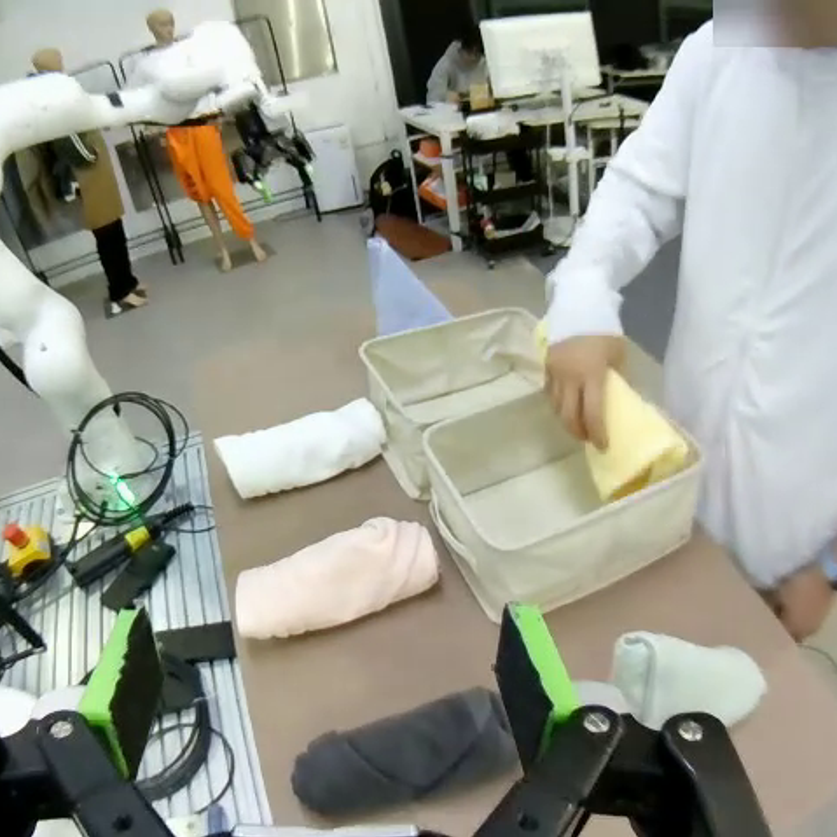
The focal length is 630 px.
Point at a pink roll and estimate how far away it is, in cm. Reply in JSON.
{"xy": [381, 563], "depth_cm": 69.5}
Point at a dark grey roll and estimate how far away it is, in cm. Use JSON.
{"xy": [451, 743], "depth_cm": 52.2}
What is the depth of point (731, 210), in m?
0.558
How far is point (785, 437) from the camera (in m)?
0.572
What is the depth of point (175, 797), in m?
0.715
